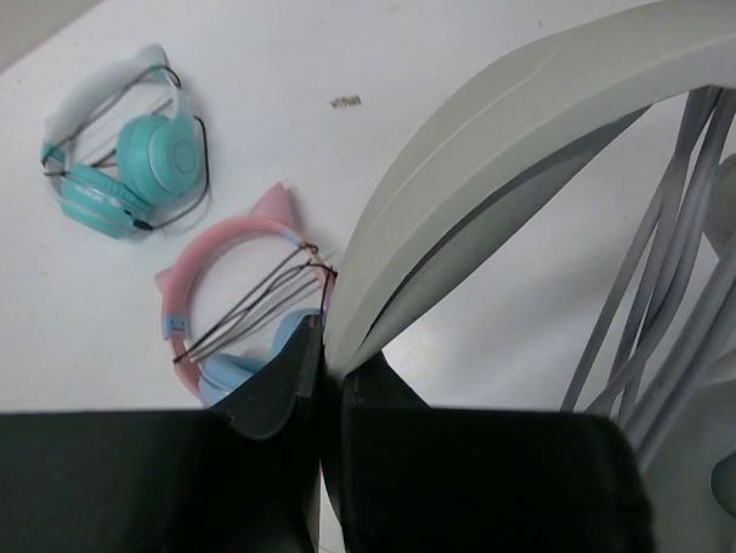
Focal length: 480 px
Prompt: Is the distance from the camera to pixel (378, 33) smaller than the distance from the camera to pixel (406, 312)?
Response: no

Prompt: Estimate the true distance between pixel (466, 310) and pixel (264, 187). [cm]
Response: 24.1

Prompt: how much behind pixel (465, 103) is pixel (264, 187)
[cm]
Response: 40.0

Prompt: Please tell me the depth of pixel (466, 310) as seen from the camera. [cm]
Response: 43.6

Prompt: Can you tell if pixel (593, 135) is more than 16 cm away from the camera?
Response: no

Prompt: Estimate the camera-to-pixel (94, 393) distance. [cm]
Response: 49.1

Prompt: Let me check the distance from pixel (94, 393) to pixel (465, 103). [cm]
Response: 52.4

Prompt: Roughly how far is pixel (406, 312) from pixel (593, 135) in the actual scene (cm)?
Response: 4.9

